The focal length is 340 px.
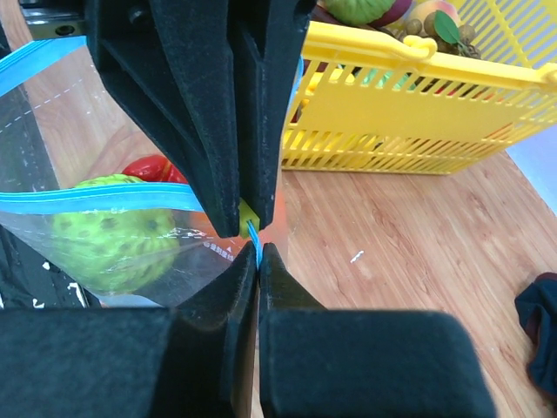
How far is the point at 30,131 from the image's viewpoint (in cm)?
38.7

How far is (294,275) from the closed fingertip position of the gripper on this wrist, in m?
0.268

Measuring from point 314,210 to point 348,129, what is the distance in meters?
0.127

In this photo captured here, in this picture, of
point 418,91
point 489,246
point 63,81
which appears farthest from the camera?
point 489,246

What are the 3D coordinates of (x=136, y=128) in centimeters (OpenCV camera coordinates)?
(-17.6, -9.9, 42.5)

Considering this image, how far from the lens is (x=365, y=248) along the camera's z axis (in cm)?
45.3

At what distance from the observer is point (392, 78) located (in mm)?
287

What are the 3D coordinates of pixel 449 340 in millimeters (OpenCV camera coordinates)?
(16, 13, 32)

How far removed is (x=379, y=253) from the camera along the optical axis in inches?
17.95

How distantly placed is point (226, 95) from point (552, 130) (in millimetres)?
696

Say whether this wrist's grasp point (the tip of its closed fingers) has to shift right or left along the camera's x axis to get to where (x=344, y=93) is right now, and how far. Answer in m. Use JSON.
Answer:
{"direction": "right", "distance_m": 0.068}

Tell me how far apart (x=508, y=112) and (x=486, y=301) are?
264 mm

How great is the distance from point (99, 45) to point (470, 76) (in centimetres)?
28.9

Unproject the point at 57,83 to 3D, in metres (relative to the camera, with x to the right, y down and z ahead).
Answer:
(-0.276, -0.156, 0.423)

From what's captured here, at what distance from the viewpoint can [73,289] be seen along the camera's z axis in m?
0.335

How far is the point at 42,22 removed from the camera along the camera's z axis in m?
0.104

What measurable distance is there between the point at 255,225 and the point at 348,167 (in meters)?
0.364

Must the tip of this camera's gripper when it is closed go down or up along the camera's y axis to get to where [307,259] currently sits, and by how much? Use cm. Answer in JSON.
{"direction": "down", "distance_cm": 4.6}

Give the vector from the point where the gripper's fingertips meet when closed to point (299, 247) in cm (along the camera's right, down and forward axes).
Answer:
(3.6, 3.1, 27.6)

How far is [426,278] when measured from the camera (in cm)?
46.2

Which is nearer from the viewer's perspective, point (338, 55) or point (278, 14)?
point (278, 14)

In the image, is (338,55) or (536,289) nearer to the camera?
(338,55)

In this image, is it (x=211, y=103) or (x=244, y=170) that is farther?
(x=244, y=170)

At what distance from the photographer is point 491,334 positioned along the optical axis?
0.454 m

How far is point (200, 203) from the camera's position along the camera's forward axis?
0.136 metres

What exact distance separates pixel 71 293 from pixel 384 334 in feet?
1.233

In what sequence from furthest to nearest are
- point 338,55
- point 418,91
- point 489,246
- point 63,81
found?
point 489,246, point 63,81, point 418,91, point 338,55
